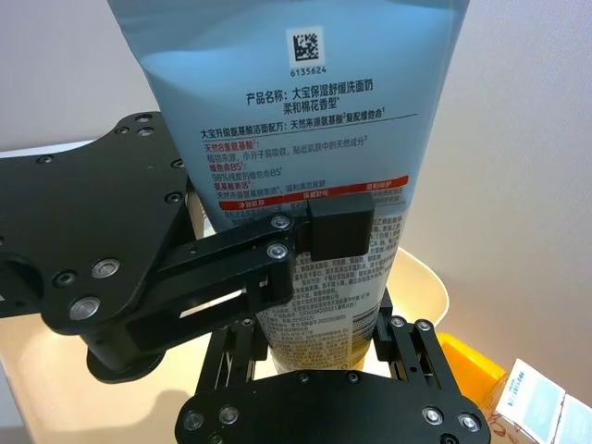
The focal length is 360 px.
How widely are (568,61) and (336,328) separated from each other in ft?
0.88

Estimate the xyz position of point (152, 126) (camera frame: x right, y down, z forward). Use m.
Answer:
(-0.057, -0.037, 0.141)

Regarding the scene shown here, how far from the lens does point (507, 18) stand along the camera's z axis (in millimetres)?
278

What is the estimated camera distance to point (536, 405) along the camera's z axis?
24.6 cm

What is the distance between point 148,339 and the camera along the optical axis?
88mm

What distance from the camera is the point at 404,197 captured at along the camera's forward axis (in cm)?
10.8

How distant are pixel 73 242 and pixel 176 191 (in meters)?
0.03

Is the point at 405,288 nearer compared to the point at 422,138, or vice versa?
the point at 422,138

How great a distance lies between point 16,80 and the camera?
478mm

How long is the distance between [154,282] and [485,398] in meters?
0.32

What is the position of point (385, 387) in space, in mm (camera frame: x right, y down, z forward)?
(28, 53, 117)

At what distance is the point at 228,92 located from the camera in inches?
3.22

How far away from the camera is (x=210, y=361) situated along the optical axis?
0.440 feet

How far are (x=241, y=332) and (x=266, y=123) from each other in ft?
0.29

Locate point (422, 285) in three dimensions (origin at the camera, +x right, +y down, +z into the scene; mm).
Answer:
(134, 68, 389)

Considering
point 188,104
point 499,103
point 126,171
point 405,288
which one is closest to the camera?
point 188,104

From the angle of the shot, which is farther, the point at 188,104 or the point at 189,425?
the point at 189,425

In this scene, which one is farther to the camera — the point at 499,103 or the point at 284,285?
the point at 499,103

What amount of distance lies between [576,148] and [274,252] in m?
0.29

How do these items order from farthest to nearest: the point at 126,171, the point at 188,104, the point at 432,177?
the point at 432,177 → the point at 126,171 → the point at 188,104

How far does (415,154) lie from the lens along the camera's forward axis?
0.10m

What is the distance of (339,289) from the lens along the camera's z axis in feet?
0.41
